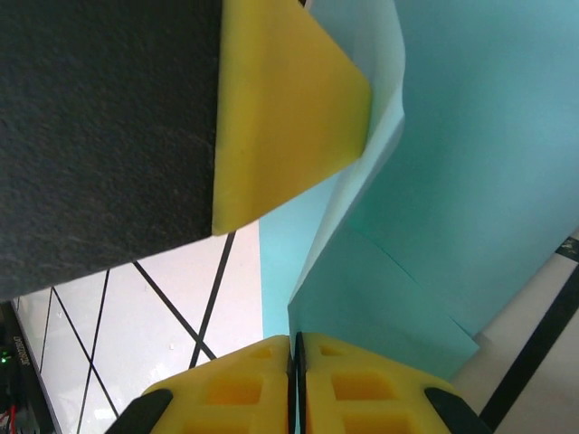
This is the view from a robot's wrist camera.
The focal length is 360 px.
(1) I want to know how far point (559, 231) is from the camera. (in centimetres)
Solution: About 7.2 centimetres from the camera.
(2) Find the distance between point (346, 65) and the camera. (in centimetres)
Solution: Around 6.2 centimetres.
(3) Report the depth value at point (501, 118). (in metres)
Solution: Roughly 0.078 metres.
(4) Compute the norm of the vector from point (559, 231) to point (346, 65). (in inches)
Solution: approx 2.1 inches
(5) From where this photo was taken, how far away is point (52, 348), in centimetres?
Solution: It's 31.1 centimetres away.
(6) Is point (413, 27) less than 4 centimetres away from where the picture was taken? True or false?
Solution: false
